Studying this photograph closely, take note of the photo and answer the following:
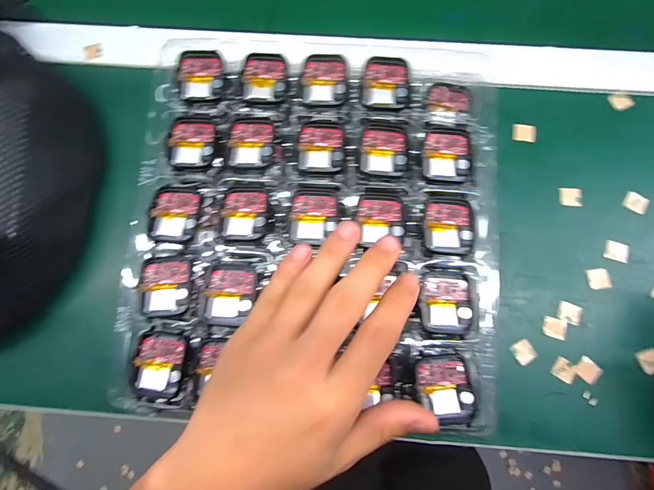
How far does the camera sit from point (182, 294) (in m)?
0.261

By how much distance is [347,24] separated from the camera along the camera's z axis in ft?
3.335

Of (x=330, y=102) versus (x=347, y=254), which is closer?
(x=347, y=254)

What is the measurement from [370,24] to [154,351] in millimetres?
1039

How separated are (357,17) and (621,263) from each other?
967mm

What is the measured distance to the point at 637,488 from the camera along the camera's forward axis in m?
0.924

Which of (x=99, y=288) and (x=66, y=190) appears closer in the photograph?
(x=66, y=190)

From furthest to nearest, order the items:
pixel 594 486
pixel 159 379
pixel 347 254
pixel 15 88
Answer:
pixel 594 486
pixel 15 88
pixel 159 379
pixel 347 254

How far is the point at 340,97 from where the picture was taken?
0.292 metres

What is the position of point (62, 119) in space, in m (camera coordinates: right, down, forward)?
(-0.211, -0.100, 0.293)

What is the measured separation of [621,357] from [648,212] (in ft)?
0.411

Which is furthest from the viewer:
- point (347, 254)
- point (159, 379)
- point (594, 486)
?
point (594, 486)

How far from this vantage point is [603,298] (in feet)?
0.956

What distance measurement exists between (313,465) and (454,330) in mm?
131

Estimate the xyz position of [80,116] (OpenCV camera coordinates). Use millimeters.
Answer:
(-204, -106, 305)

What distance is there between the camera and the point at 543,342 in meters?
0.286

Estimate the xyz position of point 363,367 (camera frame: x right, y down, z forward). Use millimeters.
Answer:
(19, 62, 186)

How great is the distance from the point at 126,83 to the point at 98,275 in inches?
6.86

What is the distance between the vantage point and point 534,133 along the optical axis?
0.318 meters

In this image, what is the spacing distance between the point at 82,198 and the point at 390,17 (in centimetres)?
96.9

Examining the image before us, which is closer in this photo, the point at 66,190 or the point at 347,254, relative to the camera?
the point at 347,254

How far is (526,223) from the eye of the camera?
1.016 ft

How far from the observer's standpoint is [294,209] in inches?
10.78
